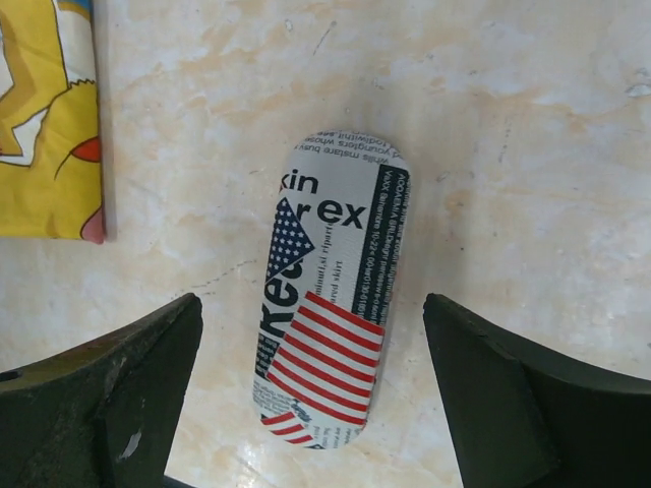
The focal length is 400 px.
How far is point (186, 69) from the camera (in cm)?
23.5
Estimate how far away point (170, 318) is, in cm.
11.7
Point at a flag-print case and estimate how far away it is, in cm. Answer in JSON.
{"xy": [344, 183], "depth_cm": 17.5}
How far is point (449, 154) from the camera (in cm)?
19.3
